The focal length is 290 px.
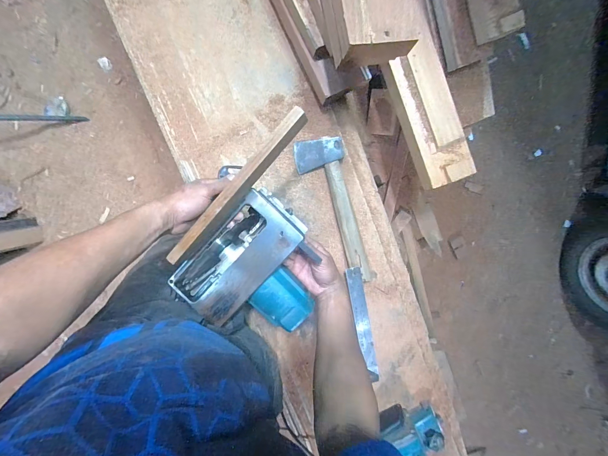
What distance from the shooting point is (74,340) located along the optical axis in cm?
42.2

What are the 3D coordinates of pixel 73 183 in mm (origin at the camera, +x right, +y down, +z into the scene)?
(-949, -183, 1185)

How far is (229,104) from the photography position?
648 millimetres

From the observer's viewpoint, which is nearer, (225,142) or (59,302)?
(59,302)

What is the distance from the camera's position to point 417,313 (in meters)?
0.753

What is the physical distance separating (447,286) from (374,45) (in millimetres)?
1489

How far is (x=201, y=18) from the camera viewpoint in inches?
24.93

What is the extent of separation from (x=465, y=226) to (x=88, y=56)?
195.4 centimetres

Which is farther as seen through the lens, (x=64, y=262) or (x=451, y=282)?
(x=451, y=282)

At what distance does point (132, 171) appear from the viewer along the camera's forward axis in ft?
3.993

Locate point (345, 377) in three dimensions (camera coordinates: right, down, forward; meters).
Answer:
(0.063, 0.225, 0.433)

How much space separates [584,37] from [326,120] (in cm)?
190.4

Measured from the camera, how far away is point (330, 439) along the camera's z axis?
1.299ft

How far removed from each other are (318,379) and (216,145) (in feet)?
1.704

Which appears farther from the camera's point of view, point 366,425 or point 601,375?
point 601,375

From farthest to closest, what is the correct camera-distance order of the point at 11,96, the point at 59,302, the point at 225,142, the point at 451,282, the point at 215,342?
the point at 451,282 > the point at 11,96 > the point at 225,142 > the point at 215,342 > the point at 59,302

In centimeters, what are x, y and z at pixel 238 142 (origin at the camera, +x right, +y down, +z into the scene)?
(-15.0, -19.5, 65.5)

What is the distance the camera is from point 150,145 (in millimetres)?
1219

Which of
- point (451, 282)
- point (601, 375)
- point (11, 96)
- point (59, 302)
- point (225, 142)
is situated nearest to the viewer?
point (59, 302)

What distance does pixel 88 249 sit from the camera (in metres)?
0.328

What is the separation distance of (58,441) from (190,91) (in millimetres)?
644

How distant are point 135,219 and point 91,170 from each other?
1.051m

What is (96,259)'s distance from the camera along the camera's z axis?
0.330 m
